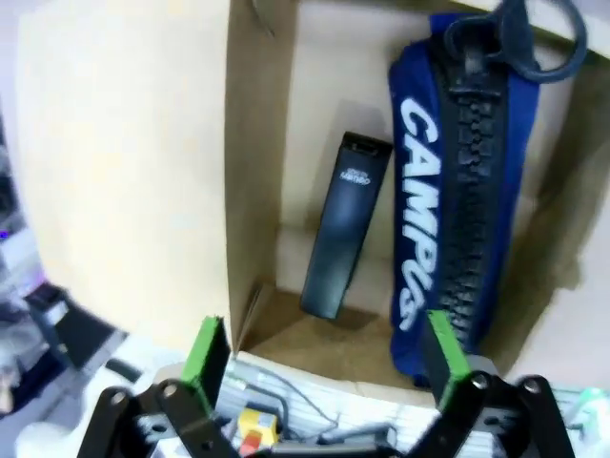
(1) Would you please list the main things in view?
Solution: Open box, zippered pouch, slim dark object, gripper fingers
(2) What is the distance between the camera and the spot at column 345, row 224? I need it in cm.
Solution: Its depth is about 21.4 centimeters.
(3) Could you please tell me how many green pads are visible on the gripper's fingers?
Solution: There are two green pads on the gripper's fingers.
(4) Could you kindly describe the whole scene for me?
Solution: The camera looks down into an open cardboard-coloured box holding a blue pouch with a chunky black zipper and a slim dark object beside it. Two gripper fingers reach in from the bottom edge of the photo. Some blurry clutter, including something yellow and orange, can be seen outside the box.
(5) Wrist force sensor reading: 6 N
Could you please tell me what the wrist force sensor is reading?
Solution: The wrist force sensor is reading 6 N.
